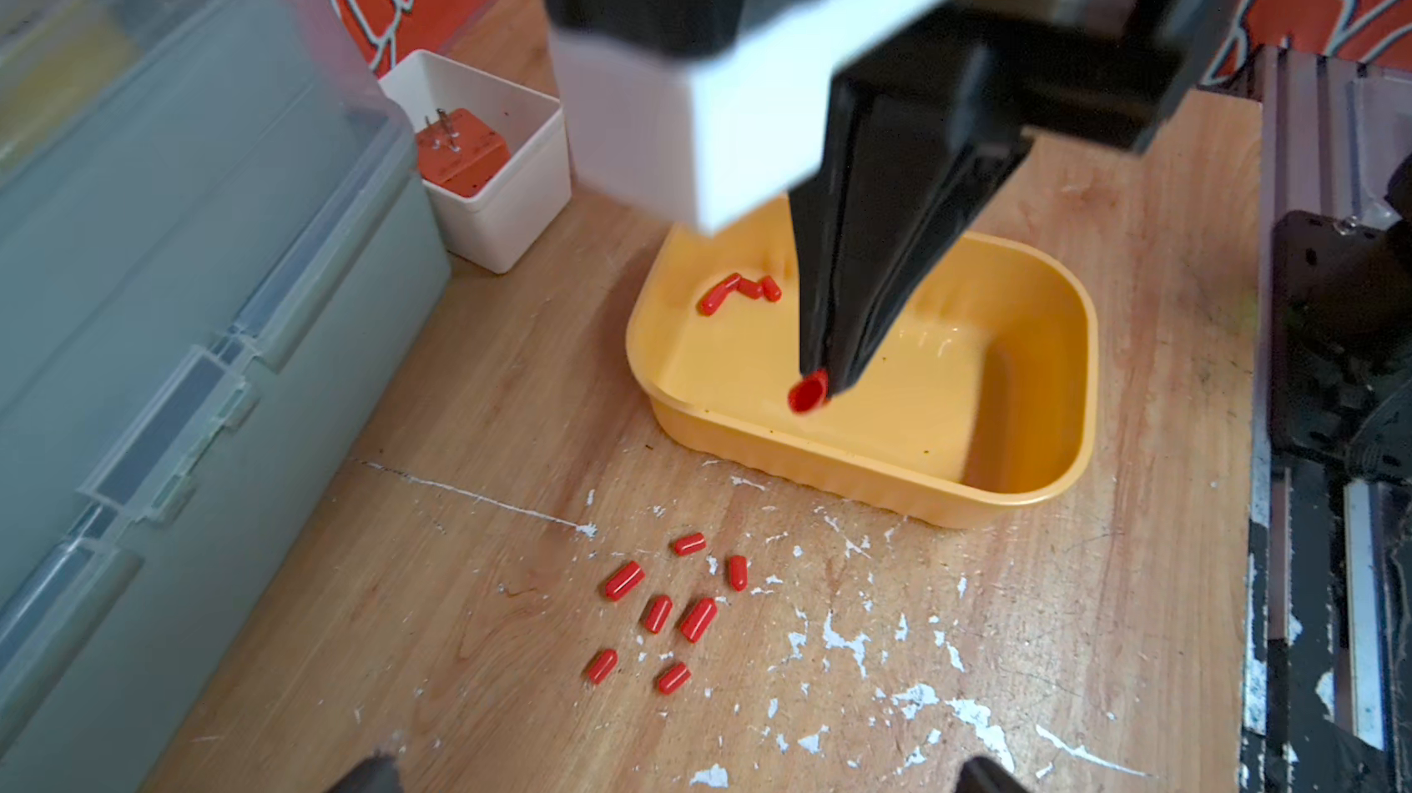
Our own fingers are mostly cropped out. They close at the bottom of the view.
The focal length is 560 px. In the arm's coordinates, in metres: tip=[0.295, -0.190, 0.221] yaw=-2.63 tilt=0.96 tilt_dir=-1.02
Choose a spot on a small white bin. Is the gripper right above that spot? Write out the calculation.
Small white bin: pixel (489, 225)
Going straight down, the gripper lands at: (695, 782)
Error right in the image ~ -0.129 m
Error up in the image ~ 0.311 m
Image right, in the arm's axes = (cos(yaw), sin(yaw)) = (cos(-2.63), sin(-2.63)) = (-0.872, -0.490)
Image up, in the arm's axes = (-sin(yaw), cos(yaw)) = (0.490, -0.872)
Move = error right * image right + error up * image up = -0.129 * (-0.872, -0.490) + 0.311 * (0.490, -0.872) = (0.265, -0.208) m
Target = tip + move = (0.295, -0.190) + (0.265, -0.208) = (0.560, -0.398) m
Distance to move = sqrt(0.265**2 + (-0.208)**2) = 0.337 m
Lined up (within 0.02 m)? 0.337 >= 0.02, so no
